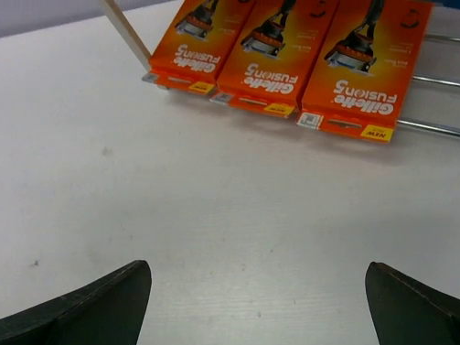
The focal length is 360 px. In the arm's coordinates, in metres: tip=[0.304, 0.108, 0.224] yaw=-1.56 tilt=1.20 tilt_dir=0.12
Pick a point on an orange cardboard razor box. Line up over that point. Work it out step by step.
Orange cardboard razor box: pixel (356, 91)
Going straight down, the gripper lands at: (313, 307)
Gap right in the picture ≈ 0.059 m
Gap up in the picture ≈ 0.209 m
Picture right, in the arm's axes = (cos(yaw), sin(yaw)) = (cos(-1.56), sin(-1.56)) = (0.011, -1.000)
Picture up, in the arm's axes = (-sin(yaw), cos(yaw)) = (1.000, 0.011)
Move = gap right × picture right + gap up × picture up = 0.059 × (0.011, -1.000) + 0.209 × (1.000, 0.011) = (0.210, -0.057) m
New position = tip + move = (0.304, 0.108) + (0.210, -0.057) = (0.514, 0.051) m
Length of the move = √(0.210² + (-0.057)²) = 0.218 m
Lined up already (within 0.02 m)? 0.218 ≥ 0.02, so no
